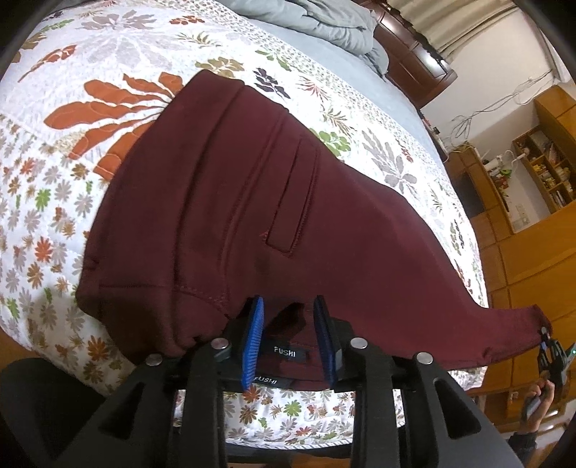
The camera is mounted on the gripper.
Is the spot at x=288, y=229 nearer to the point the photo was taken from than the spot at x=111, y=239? nope
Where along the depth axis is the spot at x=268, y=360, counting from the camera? The spot at x=268, y=360 has a depth from the camera of 119 millimeters.
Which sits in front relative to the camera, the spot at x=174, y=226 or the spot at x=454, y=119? Of the two, the spot at x=174, y=226 and the spot at x=454, y=119, the one nearest the camera is the spot at x=174, y=226.
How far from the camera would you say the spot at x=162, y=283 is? From where the picture was taken, the spot at x=162, y=283 is about 91 millimeters away.
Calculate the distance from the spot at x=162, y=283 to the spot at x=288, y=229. The real-world distance between the spot at x=162, y=283 and the spot at x=288, y=229 is approximately 89 millimeters.
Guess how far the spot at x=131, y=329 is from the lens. Looking through the camera, the spot at x=131, y=329 is about 80 millimeters away.
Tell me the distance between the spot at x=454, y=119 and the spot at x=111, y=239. The Euclidean distance from the spot at x=454, y=119 to the spot at x=111, y=239 measures 2668 millimeters.
